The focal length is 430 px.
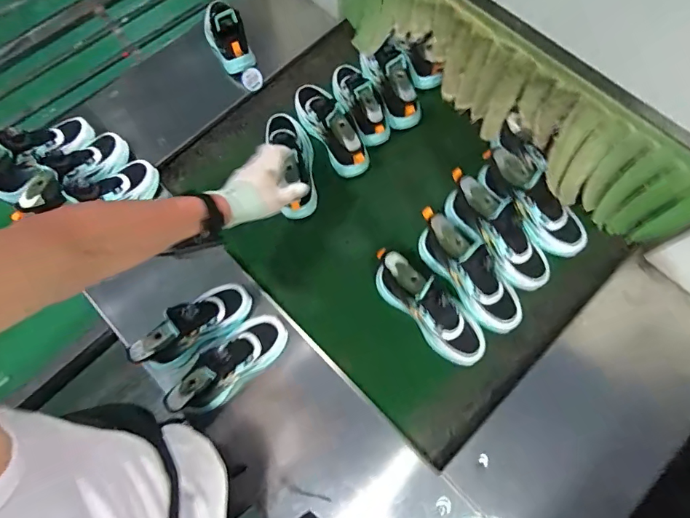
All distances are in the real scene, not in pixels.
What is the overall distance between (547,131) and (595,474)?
0.57 metres

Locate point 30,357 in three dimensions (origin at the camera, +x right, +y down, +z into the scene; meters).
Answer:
(-0.818, 0.256, 1.113)

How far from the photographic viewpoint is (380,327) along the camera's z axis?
0.81 m

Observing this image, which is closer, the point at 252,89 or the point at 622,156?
the point at 622,156

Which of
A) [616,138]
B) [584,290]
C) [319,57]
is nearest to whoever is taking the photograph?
[616,138]

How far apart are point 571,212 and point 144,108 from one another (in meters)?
0.88

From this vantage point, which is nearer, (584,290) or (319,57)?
(584,290)

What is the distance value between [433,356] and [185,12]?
1.11m

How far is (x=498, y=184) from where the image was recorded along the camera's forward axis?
91.7cm

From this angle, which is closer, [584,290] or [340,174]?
[584,290]

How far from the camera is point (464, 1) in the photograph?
701 millimetres

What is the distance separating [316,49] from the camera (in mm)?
978

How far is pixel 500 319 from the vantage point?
0.75 meters

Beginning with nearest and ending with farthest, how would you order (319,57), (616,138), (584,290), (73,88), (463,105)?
(616,138), (584,290), (463,105), (319,57), (73,88)

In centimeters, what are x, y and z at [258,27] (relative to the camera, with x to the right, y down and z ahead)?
(-20.8, -55.9, 103.4)

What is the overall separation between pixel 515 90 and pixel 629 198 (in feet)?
0.88

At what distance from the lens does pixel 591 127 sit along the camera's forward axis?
2.239 ft

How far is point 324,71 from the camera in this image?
969 mm

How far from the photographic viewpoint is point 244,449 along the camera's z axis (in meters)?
0.75

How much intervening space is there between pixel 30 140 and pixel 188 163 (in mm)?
275

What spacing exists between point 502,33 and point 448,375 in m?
0.59

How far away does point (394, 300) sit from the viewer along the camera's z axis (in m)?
0.78

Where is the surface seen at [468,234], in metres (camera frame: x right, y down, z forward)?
(0.223, -0.044, 0.774)
